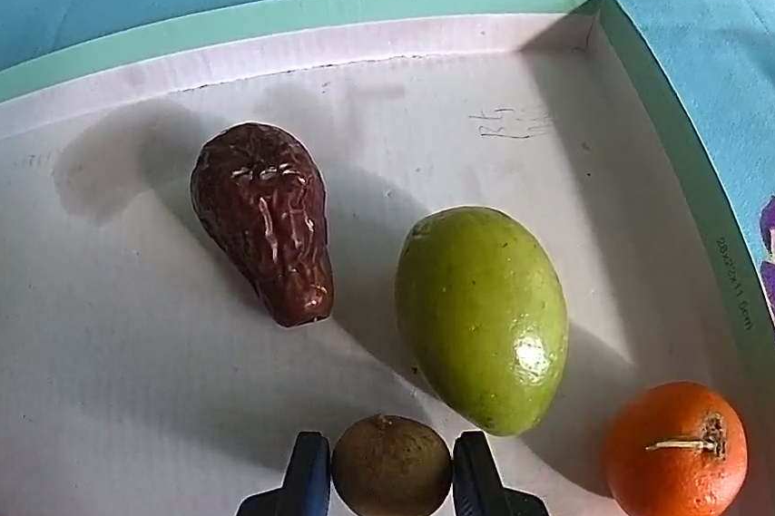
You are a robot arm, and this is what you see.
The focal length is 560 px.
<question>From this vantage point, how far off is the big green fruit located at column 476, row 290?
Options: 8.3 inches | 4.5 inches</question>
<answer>4.5 inches</answer>
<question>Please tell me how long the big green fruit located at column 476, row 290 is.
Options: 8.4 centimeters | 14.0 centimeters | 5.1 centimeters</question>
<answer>5.1 centimeters</answer>
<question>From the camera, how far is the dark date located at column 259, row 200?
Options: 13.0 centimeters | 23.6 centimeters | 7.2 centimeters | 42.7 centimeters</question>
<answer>13.0 centimeters</answer>
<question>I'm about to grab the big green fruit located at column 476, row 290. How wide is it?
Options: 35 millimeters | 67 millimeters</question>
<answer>35 millimeters</answer>
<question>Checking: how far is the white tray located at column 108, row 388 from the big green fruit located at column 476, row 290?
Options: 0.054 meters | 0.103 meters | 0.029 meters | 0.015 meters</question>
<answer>0.103 meters</answer>
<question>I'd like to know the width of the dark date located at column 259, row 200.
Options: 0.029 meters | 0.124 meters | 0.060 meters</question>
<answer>0.029 meters</answer>
